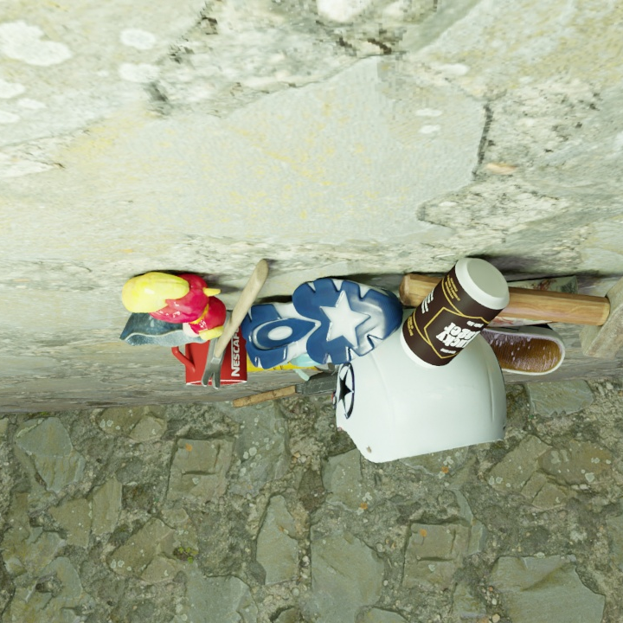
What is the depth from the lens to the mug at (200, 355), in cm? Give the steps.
Edges: (171, 351), (246, 351)
Actual size parallel to the image plane ≈ 10.9 cm
Size in pixels = 246 - 171 = 75 px
Focal length ≈ 790 px
Depth = focal length × actual size / size in pixels = 790 × 10.9 / 75 = 114.8 cm
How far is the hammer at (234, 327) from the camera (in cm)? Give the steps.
Edges: (261, 260), (205, 385)
Actual size parallel to the image plane ≈ 16.7 cm
Size in pixels = √((261 - 205)² + (385 - 260)²) = 137 px
Depth = focal length × actual size / size in pixels = 790 × 16.7 / 137 = 96.3 cm
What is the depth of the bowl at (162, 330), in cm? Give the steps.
Edges: (120, 337), (203, 340)
Actual size parallel to the image plane ≈ 10.6 cm
Size in pixels = √((203 - 120)² + (340 - 337)²) = 83 px
Depth = focal length × actual size / size in pixels = 790 × 10.6 / 83 = 100.9 cm
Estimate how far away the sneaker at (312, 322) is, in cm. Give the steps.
Edges: (241, 325), (403, 315)
Actual size parallel to the image plane ≈ 20.7 cm
Size in pixels = √((403 - 241)² + (325 - 315)²) = 162 px
Depth = focal length × actual size / size in pixels = 790 × 20.7 / 162 = 100.9 cm
